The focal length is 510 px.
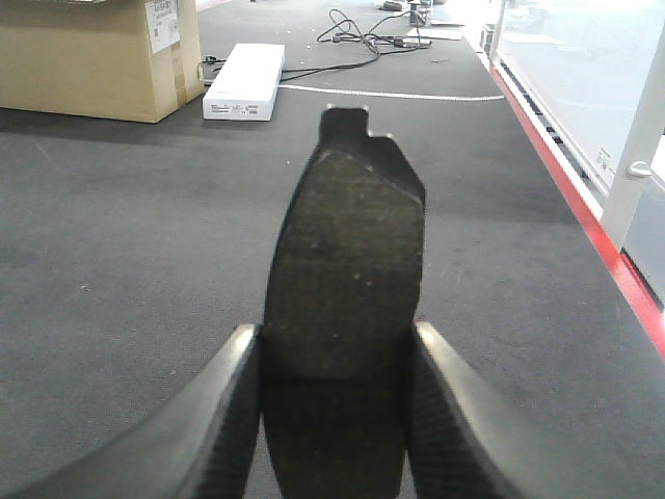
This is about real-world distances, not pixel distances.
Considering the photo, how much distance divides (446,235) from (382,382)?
61.0cm

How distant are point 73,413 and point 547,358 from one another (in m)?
0.42

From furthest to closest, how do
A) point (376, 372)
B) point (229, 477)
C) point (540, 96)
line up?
point (540, 96)
point (376, 372)
point (229, 477)

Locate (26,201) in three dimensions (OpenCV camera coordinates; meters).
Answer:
(-0.431, -0.044, 0.732)

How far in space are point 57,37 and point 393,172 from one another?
3.491 feet

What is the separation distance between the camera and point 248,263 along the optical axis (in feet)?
2.01

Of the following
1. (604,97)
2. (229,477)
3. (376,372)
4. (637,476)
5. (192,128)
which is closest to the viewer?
(229,477)

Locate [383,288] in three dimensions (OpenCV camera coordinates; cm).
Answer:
(1.2, 1.3, 11.5)

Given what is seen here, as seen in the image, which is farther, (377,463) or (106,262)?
(106,262)

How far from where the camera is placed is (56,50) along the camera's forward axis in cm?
98.3

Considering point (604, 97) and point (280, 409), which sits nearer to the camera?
point (280, 409)

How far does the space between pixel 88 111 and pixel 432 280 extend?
802mm

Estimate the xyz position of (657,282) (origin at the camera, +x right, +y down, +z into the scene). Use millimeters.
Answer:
(381, 58, 607)

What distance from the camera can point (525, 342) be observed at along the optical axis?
0.51 meters

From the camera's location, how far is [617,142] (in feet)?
2.45

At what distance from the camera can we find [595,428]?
0.42 meters

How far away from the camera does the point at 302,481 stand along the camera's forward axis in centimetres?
12.5

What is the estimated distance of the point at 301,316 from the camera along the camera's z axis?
0.11 metres

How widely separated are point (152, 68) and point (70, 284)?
54.9cm

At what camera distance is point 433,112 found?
44.87 inches

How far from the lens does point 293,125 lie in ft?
3.44

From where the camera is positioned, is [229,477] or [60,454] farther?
[60,454]

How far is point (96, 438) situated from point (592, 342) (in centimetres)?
45.4
